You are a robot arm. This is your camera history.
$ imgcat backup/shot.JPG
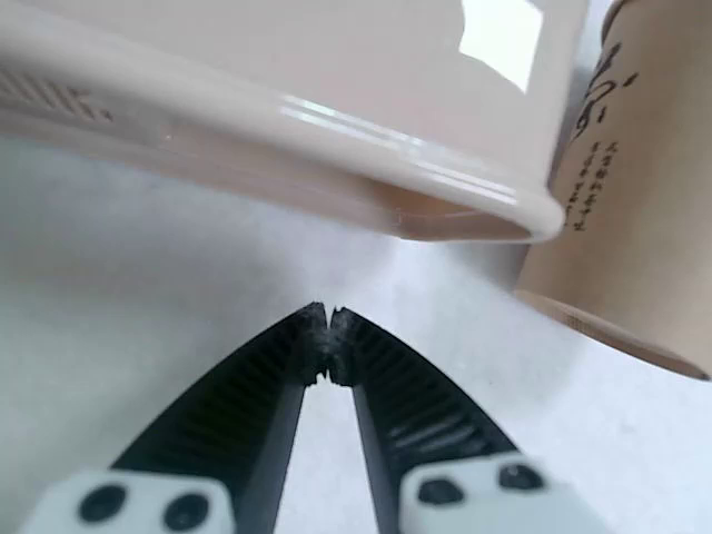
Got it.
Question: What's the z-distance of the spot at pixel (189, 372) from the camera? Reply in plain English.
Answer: The range from the camera to the spot at pixel (189, 372) is 16.5 centimetres.

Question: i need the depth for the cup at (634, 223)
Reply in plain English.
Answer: From the lens, the cup at (634, 223) is about 14.2 centimetres away.

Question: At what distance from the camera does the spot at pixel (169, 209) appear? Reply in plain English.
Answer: The image puts the spot at pixel (169, 209) at a depth of 16.5 centimetres.

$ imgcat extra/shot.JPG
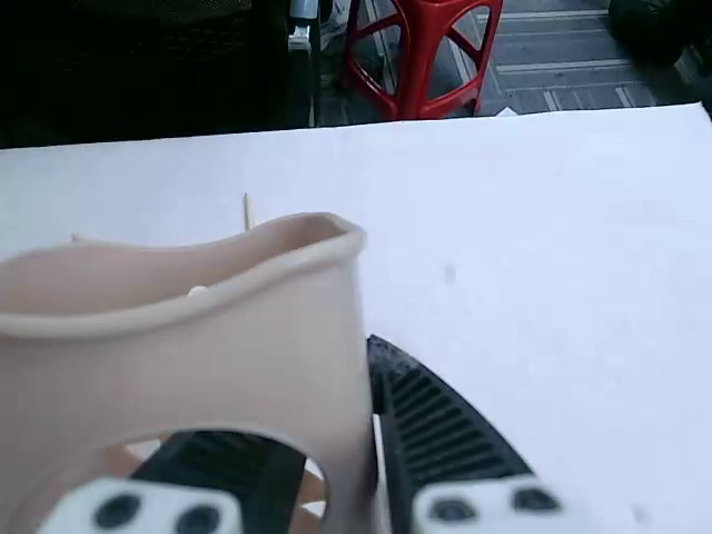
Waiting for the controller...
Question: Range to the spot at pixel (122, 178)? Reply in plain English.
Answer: The spot at pixel (122, 178) is at a depth of 43.2 centimetres.

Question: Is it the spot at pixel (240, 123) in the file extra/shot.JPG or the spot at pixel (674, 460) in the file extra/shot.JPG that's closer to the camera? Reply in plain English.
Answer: In the comparison between the spot at pixel (240, 123) in the file extra/shot.JPG and the spot at pixel (674, 460) in the file extra/shot.JPG, the closer to the camera is the spot at pixel (674, 460) in the file extra/shot.JPG.

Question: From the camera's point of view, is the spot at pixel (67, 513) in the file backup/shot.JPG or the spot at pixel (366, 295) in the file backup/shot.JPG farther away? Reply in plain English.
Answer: Of the spot at pixel (366, 295) in the file backup/shot.JPG and the spot at pixel (67, 513) in the file backup/shot.JPG, the camera is farther from the spot at pixel (366, 295) in the file backup/shot.JPG.

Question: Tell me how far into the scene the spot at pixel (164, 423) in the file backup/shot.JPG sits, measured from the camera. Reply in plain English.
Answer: The spot at pixel (164, 423) in the file backup/shot.JPG has a depth from the camera of 9.4 centimetres.

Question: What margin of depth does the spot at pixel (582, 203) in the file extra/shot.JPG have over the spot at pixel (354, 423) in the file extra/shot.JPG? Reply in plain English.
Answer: The depth offset of the spot at pixel (582, 203) in the file extra/shot.JPG relative to the spot at pixel (354, 423) in the file extra/shot.JPG is 35.6 centimetres.

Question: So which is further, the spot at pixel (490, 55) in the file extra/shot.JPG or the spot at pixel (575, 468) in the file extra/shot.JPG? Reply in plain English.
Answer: For the spot at pixel (490, 55) in the file extra/shot.JPG versus the spot at pixel (575, 468) in the file extra/shot.JPG, the deeper object is the spot at pixel (490, 55) in the file extra/shot.JPG.

